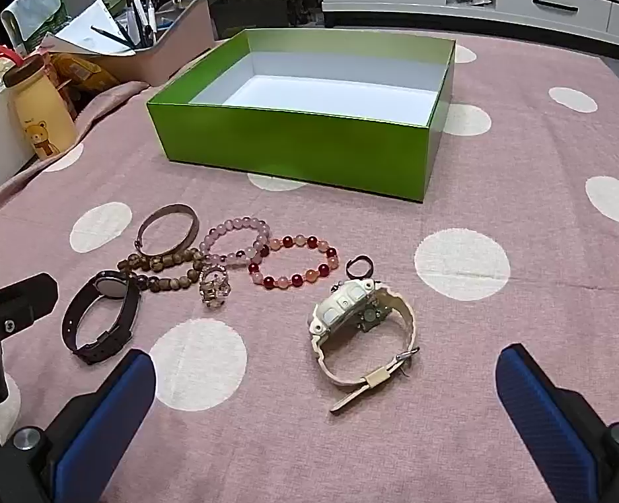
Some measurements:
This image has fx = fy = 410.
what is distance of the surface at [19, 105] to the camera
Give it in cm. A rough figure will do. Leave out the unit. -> 41
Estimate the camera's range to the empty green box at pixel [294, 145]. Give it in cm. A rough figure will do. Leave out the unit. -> 33
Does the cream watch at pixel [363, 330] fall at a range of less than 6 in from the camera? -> no
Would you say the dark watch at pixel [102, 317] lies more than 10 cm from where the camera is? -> yes
